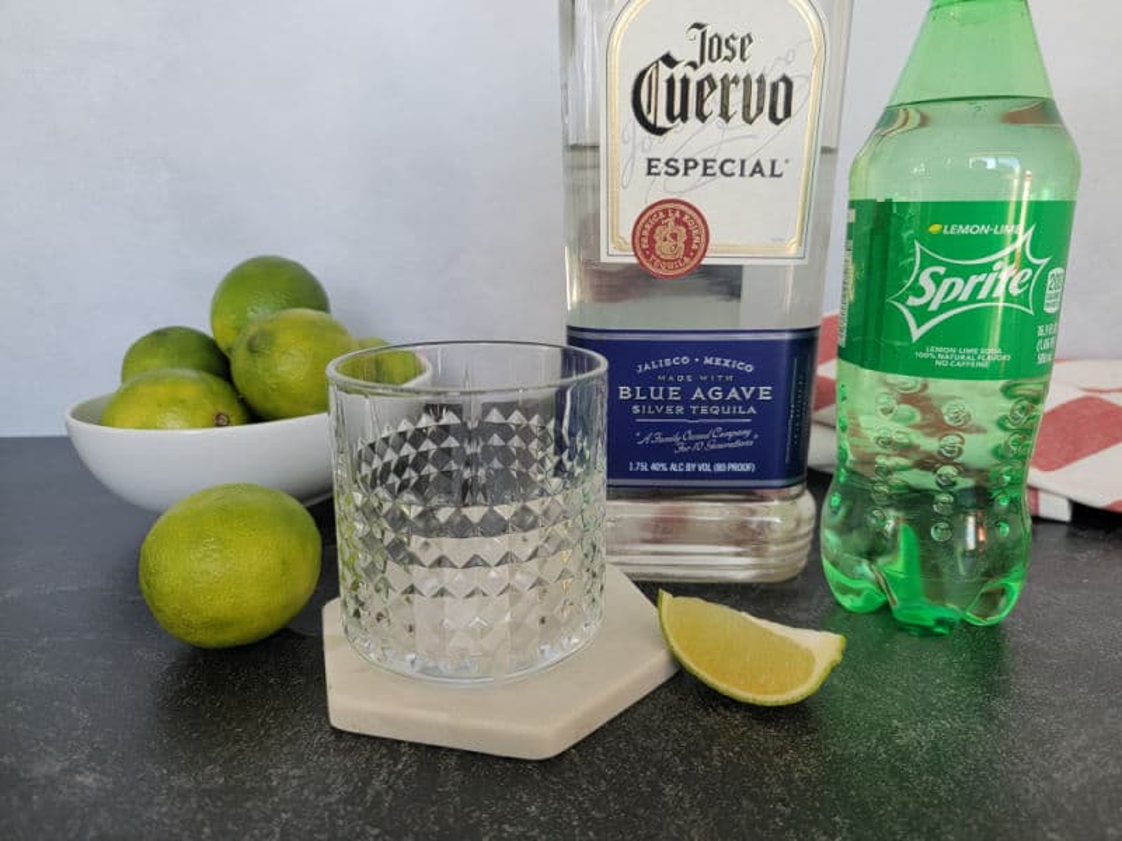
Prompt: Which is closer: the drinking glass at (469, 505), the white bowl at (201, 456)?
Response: drinking glass

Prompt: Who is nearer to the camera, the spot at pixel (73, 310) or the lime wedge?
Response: lime wedge

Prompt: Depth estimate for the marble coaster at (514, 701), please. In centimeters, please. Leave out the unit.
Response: 34.6

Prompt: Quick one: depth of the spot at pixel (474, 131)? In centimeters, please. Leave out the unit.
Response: 58.9

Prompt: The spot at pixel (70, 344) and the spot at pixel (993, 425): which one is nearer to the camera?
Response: spot at pixel (993, 425)

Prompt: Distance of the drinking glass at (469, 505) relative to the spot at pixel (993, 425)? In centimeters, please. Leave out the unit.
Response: 18.2

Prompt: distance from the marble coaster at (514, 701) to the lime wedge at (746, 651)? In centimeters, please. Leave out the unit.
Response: 7.3

